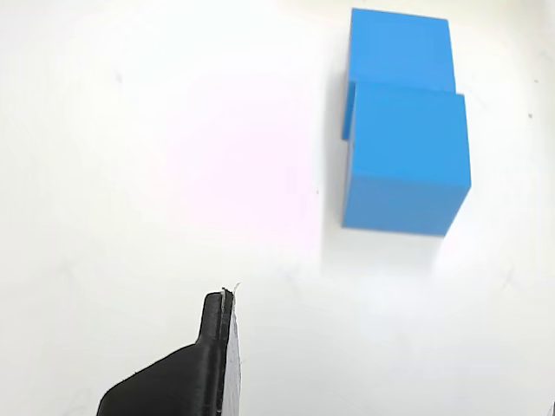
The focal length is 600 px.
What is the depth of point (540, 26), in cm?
35.7
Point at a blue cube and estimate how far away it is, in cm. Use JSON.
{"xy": [409, 160], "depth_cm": 24.4}
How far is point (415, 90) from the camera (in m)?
0.262
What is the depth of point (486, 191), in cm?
29.7
